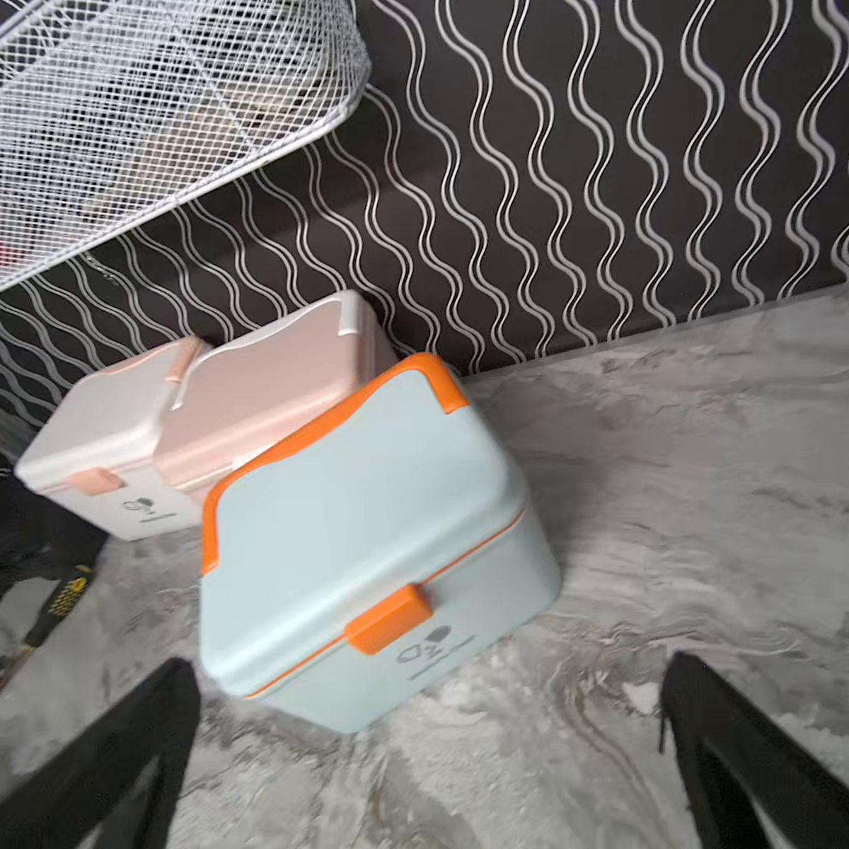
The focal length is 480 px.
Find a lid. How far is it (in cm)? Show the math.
Position in the image: (390, 487)
Endpoints: (201, 631), (492, 435)
Size in pixels = √((492 - 201)² + (631 - 435)²) = 351 px
Real size ≈ 21.0 cm
Distance = focal length · real size / size in pixels = 480 · 21.0 / 351 = 28.7 cm
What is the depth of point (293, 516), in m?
0.314
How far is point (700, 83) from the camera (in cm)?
37.9
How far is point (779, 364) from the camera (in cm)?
42.3
